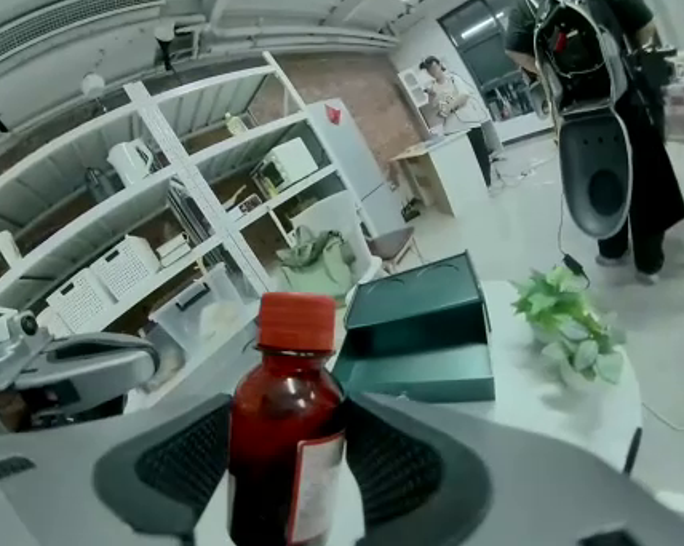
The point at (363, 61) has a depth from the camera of 3161 mm.
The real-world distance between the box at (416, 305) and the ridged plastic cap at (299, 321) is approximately 349 mm.
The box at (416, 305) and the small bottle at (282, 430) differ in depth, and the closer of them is the small bottle.
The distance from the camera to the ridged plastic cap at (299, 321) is 95 mm.
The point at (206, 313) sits 1003 mm from the camera.
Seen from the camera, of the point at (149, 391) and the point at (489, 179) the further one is the point at (489, 179).
